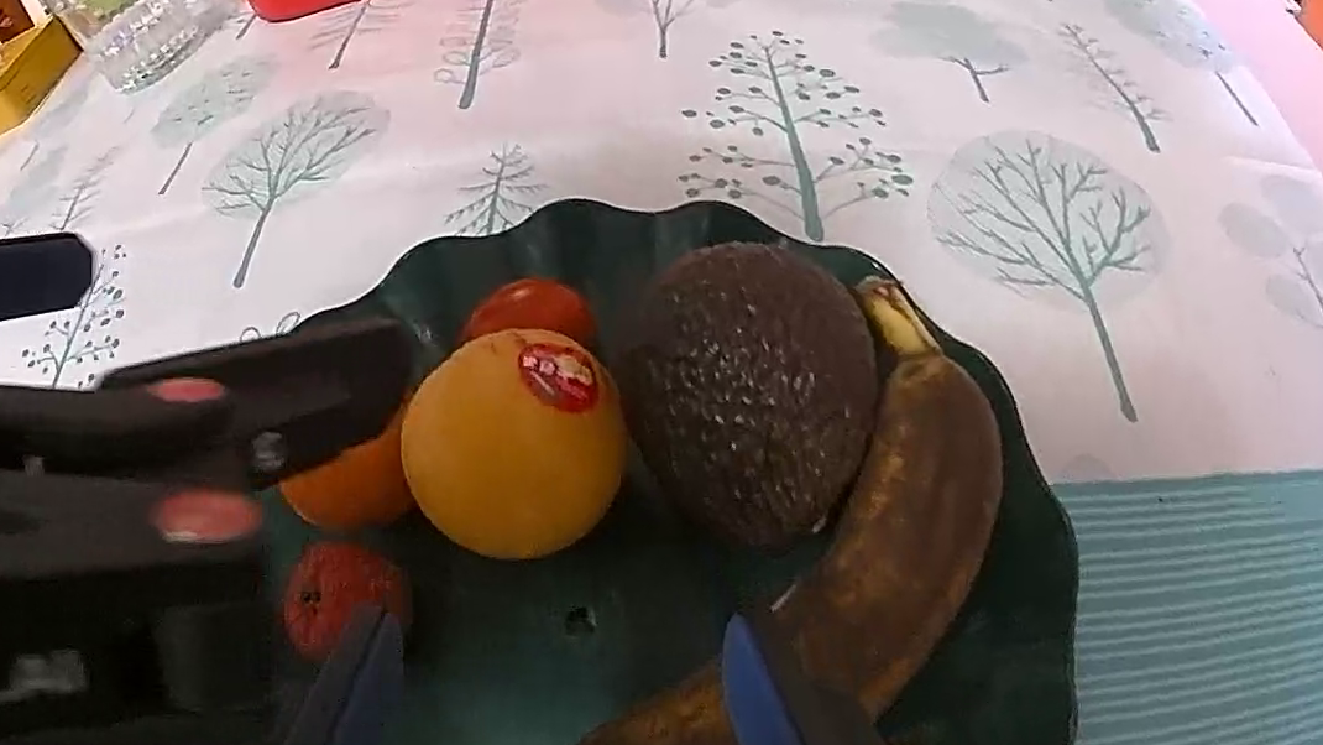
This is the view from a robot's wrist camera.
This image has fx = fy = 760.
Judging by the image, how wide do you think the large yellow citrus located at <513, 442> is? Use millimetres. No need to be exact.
Around 52 mm.
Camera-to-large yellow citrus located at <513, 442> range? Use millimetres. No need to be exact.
Around 161 mm.
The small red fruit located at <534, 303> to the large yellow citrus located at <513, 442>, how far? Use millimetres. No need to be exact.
Around 57 mm.
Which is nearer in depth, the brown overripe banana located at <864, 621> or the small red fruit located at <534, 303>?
The brown overripe banana.
